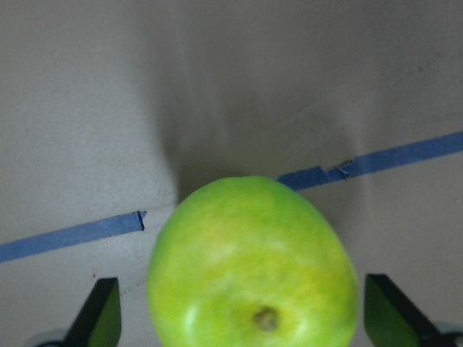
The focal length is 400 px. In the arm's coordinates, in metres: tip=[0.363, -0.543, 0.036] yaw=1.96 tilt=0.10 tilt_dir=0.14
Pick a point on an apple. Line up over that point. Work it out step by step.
Apple: at (250, 269)
Going straight down, the gripper lands at: (238, 284)
Offset right in the picture: about 0.004 m
Offset up in the picture: about 0.019 m
Picture right, in the arm's axes = (cos(yaw), sin(yaw)) = (cos(1.96), sin(1.96)) = (-0.379, 0.925)
Picture up, in the arm's axes = (-sin(yaw), cos(yaw)) = (-0.925, -0.379)
Move = offset right * picture right + offset up * picture up = 0.004 * (-0.379, 0.925) + 0.019 * (-0.925, -0.379) = (-0.019, -0.004) m
Goal = tip + move = (0.363, -0.543) + (-0.019, -0.004) = (0.344, -0.547) m
Length of the move = sqrt((-0.019)^2 + (-0.004)^2) = 0.019 m
Already lined up (within 0.02 m)? 0.019 < 0.02, so yes
